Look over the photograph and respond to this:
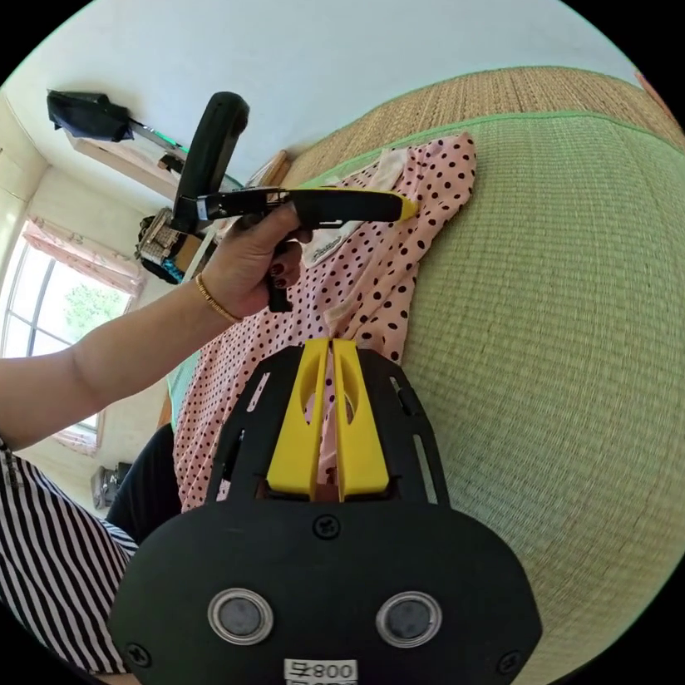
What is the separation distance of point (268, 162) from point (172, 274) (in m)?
1.95

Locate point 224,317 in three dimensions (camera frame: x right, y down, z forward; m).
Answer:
(-0.108, -0.023, 0.196)

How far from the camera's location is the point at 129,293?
199.2 cm

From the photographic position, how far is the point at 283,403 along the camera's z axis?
80mm

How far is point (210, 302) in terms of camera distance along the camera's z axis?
0.18 m

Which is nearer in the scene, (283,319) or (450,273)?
(450,273)

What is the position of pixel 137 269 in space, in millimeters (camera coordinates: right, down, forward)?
(-2399, -879, 1989)

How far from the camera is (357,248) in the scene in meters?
0.25

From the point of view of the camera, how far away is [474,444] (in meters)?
0.11

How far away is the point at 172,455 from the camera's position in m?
0.44

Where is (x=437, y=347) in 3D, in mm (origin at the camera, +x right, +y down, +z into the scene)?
(66, 3, 153)

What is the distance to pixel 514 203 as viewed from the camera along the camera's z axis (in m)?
0.14

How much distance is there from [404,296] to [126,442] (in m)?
4.00

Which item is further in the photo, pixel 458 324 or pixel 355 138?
pixel 355 138

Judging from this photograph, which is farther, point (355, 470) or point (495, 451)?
point (495, 451)

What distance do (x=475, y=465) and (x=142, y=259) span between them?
9.799 feet

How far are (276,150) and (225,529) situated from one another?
1.01 m

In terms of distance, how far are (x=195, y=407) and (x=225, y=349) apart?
139 mm

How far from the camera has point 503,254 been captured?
0.456ft

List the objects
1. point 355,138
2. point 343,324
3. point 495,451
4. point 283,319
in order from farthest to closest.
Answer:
point 355,138
point 283,319
point 343,324
point 495,451

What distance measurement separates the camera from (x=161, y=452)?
432mm

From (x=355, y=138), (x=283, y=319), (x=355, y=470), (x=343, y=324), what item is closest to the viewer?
(x=355, y=470)

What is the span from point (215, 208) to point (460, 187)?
211 millimetres
